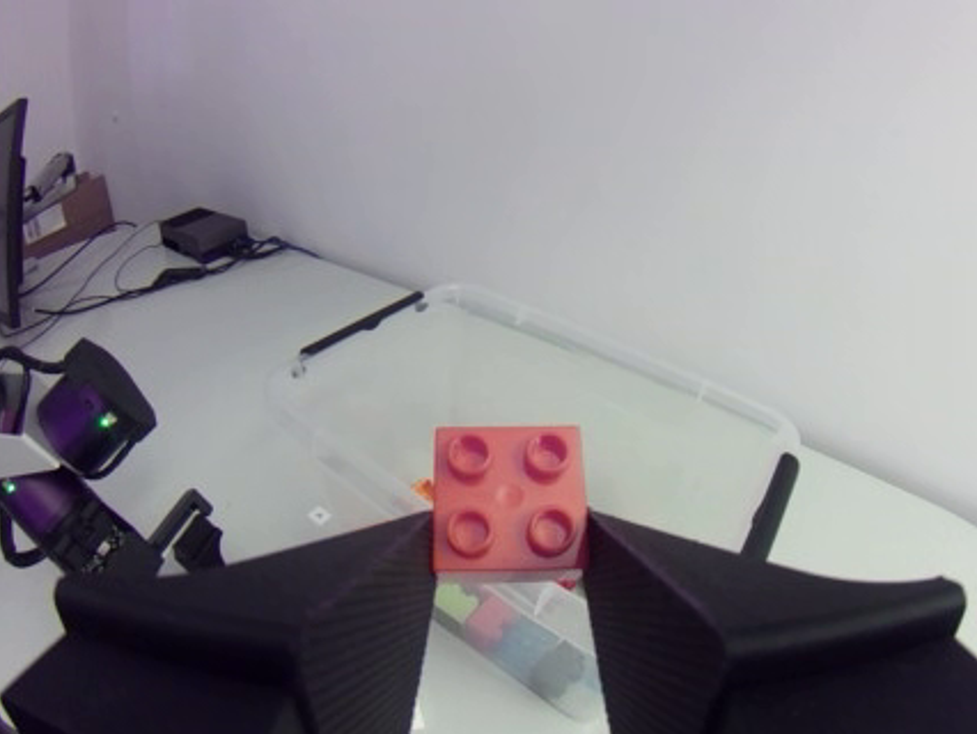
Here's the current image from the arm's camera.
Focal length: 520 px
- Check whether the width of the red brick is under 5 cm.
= Yes.
